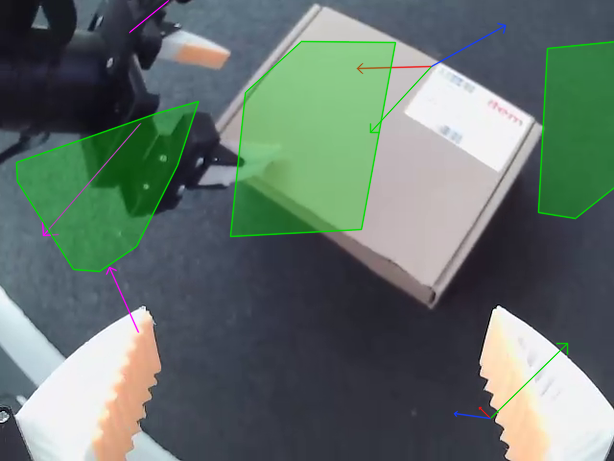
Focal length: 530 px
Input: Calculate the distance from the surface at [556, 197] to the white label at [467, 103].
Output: 0.126 m.
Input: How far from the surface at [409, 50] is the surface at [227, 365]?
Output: 0.257 m.
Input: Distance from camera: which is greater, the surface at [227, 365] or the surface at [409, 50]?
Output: The surface at [227, 365].
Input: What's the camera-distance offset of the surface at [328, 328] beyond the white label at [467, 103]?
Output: 0.075 m.
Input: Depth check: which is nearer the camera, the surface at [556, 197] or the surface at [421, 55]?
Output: The surface at [421, 55].
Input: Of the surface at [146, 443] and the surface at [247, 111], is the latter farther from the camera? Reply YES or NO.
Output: NO.
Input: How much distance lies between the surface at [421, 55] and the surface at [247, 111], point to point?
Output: 0.116 m.
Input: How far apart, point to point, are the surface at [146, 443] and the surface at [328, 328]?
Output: 0.176 m.
